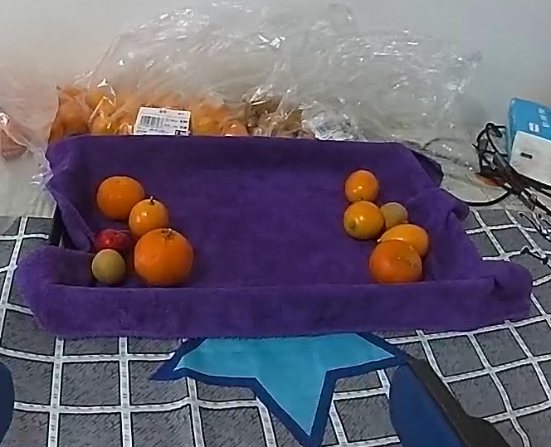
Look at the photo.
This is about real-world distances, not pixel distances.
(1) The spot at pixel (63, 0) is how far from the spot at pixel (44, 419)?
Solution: about 17.8 inches
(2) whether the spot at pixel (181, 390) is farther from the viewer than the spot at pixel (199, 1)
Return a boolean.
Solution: false
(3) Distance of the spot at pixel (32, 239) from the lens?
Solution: about 14.4 inches
